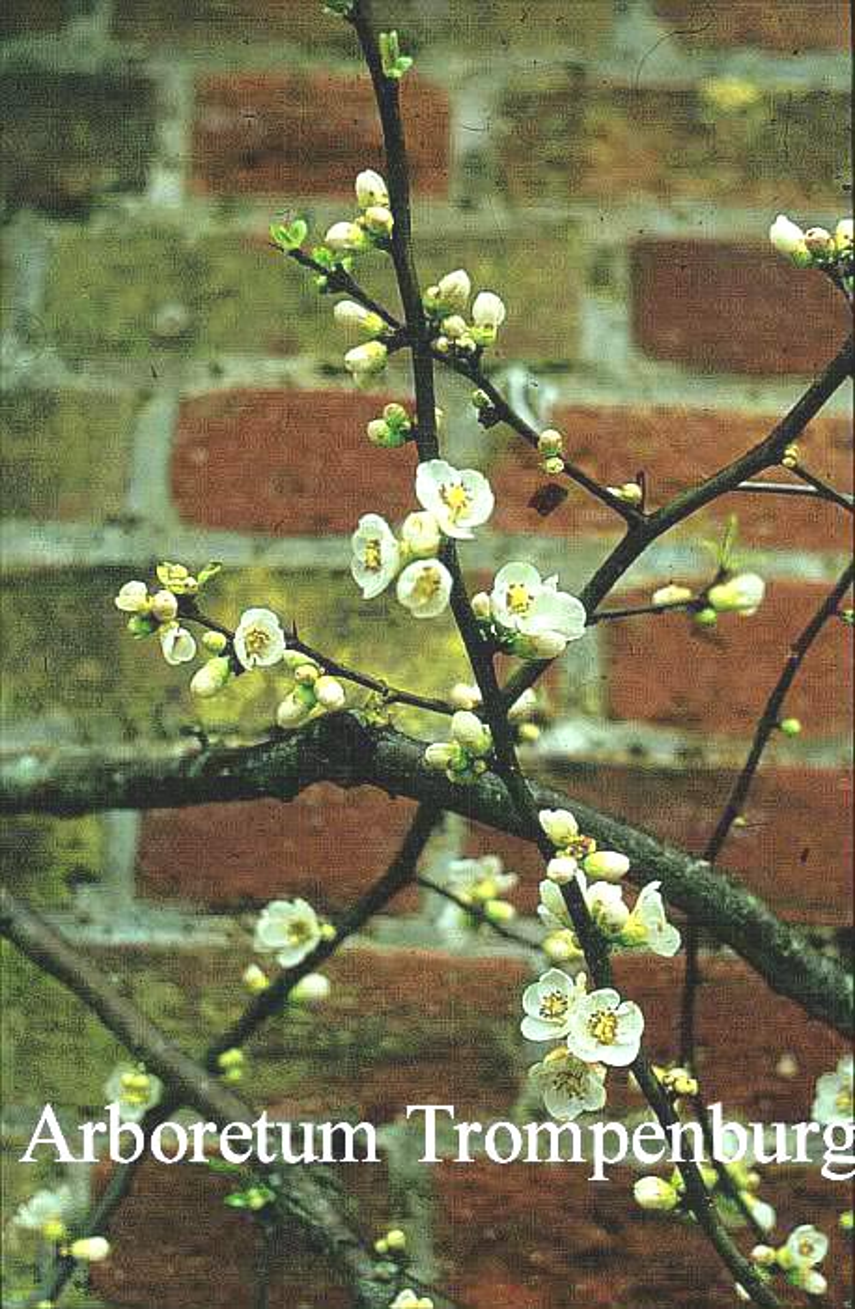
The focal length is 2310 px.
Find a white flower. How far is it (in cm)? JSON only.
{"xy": [536, 609], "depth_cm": 74.3}
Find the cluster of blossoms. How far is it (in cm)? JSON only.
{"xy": [420, 538], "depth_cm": 70.9}
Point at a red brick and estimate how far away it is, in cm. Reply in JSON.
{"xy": [770, 833], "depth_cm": 99.6}
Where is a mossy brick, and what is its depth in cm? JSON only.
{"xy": [671, 142], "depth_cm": 107.2}
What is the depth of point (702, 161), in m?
1.07
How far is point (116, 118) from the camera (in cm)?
108.6
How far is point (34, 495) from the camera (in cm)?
104.1
